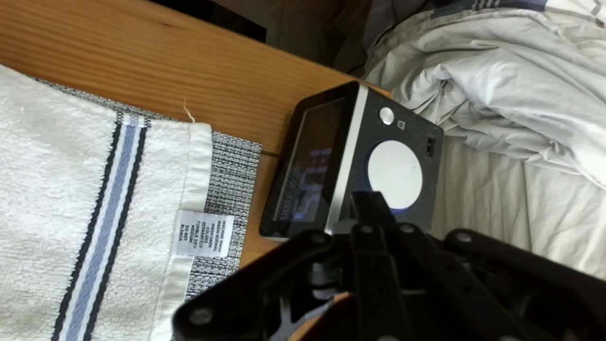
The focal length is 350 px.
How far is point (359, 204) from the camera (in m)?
0.153
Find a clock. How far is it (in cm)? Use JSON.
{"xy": [362, 146], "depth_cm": 19.2}
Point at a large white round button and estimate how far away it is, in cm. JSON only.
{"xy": [394, 171], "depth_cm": 19.6}
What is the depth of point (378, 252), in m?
0.107
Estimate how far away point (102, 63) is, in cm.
20.1
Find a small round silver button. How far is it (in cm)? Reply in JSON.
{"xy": [386, 112], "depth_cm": 20.2}
